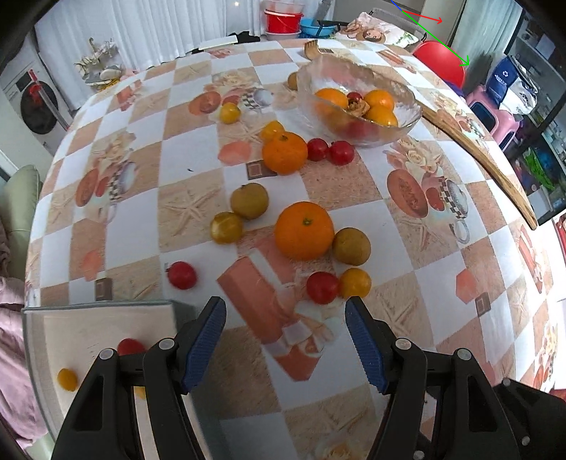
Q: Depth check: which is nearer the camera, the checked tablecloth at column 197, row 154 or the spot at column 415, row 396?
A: The spot at column 415, row 396.
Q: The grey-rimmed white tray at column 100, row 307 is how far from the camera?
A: 10.6 cm.
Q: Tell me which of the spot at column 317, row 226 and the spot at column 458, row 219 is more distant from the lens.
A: The spot at column 458, row 219.
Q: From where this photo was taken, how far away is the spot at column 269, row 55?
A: 28.4 cm.
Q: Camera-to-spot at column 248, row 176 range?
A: 18.3 cm.
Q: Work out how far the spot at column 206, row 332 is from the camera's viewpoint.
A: 8.4 cm.
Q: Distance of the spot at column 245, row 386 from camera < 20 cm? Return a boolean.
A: True
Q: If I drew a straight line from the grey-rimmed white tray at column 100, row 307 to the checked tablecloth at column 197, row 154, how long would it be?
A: 15.7 cm.
